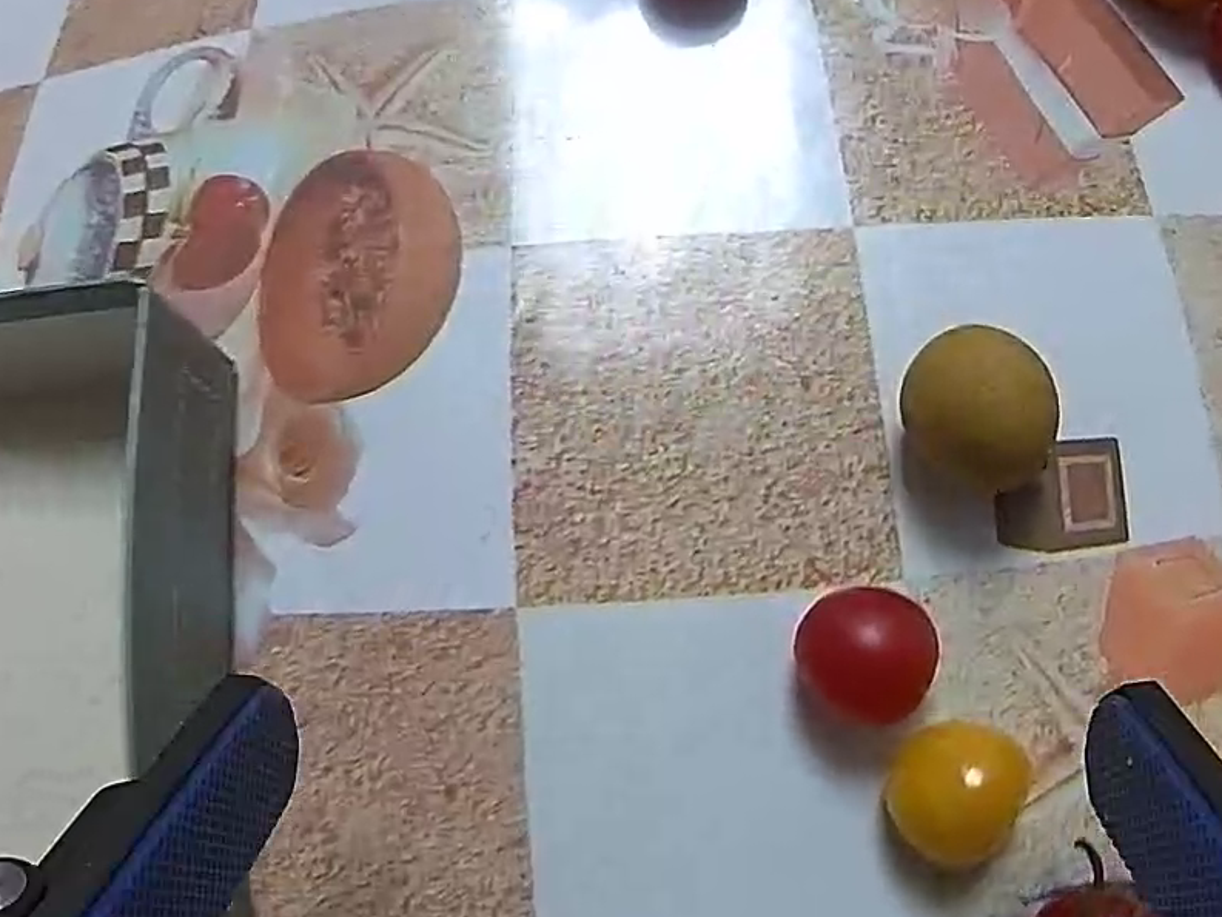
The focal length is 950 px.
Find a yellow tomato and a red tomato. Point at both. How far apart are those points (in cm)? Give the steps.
Yellow tomato: pixel (954, 786), depth ≈ 12.6 cm
Red tomato: pixel (869, 648), depth ≈ 13.2 cm
Offset across the image ≈ 2.3 cm
Depth offset = 13.2 − 12.6 = 0.6 cm
Total distance = √(offset across the image² + depth offset²) = √(2.3² + 0.6²) = 2.4 cm
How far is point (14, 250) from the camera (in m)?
0.17
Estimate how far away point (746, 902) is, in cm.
13.6
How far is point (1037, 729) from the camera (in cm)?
14.4
